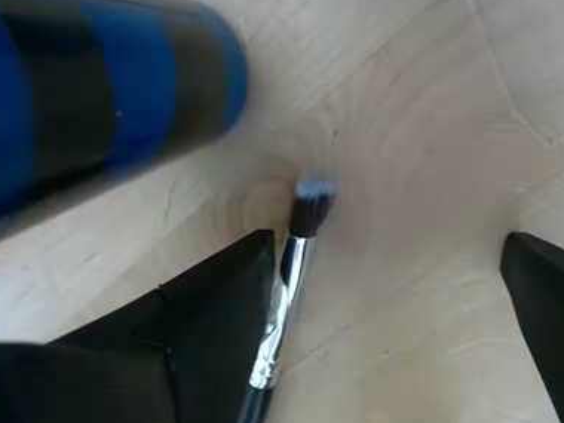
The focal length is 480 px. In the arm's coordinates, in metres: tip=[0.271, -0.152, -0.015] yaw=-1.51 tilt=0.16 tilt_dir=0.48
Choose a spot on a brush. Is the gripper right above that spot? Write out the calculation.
Brush: pixel (282, 285)
Going straight down, the gripper lands at: (390, 251)
Gap right in the image ≈ -0.025 m
Gap up in the image ≈ -0.008 m
Image right, in the arm's axes = (cos(yaw), sin(yaw)) = (cos(-1.51), sin(-1.51)) = (0.061, -0.998)
Image up, in the arm's axes = (-sin(yaw), cos(yaw)) = (0.998, 0.061)
Move = gap right * image right + gap up * image up = -0.025 * (0.061, -0.998) + (-0.008) * (0.998, 0.061) = (-0.010, 0.024) m
Target = tip + move = (0.271, -0.152) + (-0.010, 0.024) = (0.261, -0.128) m
Distance to move = sqrt((-0.010)^2 + 0.024^2) = 0.026 m
Lined up (within 0.02 m)? 0.026 >= 0.02, so no
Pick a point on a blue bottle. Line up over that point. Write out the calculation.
Blue bottle: pixel (30, 119)
Going straight down, the gripper lands at: (390, 251)
Gap right in the image ≈ -0.036 m
Gap up in the image ≈ 0.036 m
Image right, in the arm's axes = (cos(yaw), sin(yaw)) = (cos(-1.51), sin(-1.51)) = (0.061, -0.998)
Image up, in the arm's axes = (-sin(yaw), cos(yaw)) = (0.998, 0.061)
Move = gap right * image right + gap up * image up = -0.036 * (0.061, -0.998) + 0.036 * (0.998, 0.061) = (0.034, 0.038) m
Target = tip + move = (0.271, -0.152) + (0.034, 0.038) = (0.305, -0.114) m
Distance to move = sqrt(0.034^2 + 0.038^2) = 0.051 m
Lined up to begin with (within 0.02 m)? 0.051 >= 0.02, so no
